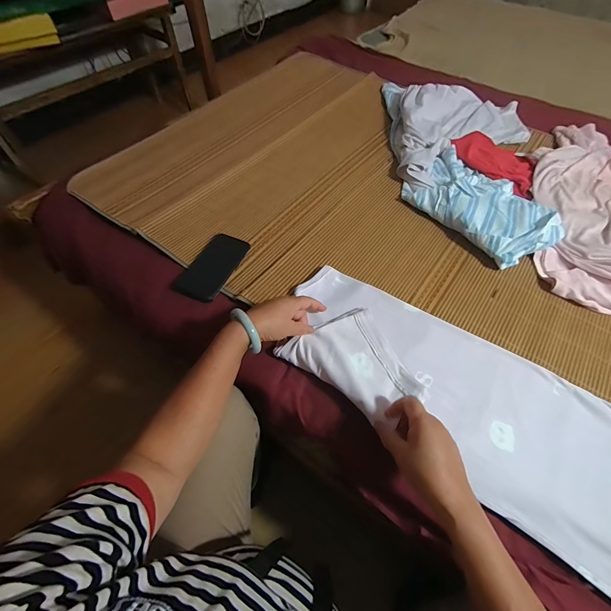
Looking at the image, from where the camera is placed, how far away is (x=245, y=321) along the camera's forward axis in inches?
17.76

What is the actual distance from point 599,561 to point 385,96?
1186mm

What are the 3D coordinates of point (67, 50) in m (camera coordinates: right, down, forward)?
(-0.963, -1.029, 1.271)

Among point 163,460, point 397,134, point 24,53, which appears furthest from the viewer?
point 24,53

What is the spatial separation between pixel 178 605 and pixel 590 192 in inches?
42.31

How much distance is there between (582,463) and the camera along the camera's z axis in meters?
0.453

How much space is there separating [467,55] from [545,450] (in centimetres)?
163.0

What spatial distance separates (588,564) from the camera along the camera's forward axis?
38.2 centimetres

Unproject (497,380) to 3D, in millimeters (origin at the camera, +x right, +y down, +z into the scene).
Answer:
(311, 121, 509)

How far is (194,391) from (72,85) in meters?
1.842

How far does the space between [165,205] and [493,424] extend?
77.0cm

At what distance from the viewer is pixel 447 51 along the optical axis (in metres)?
1.374

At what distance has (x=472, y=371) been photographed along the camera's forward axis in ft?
1.702

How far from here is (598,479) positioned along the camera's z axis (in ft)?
1.449

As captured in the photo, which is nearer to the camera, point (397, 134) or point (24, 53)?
point (397, 134)

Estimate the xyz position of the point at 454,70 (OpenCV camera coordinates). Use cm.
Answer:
(61.3, -96.8, 129.3)

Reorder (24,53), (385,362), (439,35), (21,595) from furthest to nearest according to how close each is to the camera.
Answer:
(439,35) > (24,53) > (385,362) > (21,595)

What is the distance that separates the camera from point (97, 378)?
1.048m

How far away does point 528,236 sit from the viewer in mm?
625

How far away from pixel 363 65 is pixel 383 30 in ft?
1.519

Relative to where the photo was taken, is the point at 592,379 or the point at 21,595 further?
the point at 592,379

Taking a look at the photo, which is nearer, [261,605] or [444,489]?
[261,605]

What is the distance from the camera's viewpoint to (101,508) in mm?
287
